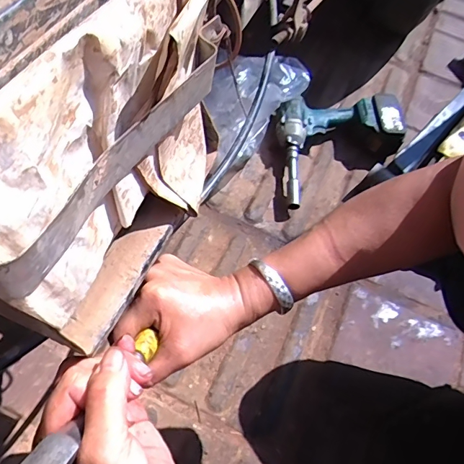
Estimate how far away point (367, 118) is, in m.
0.78
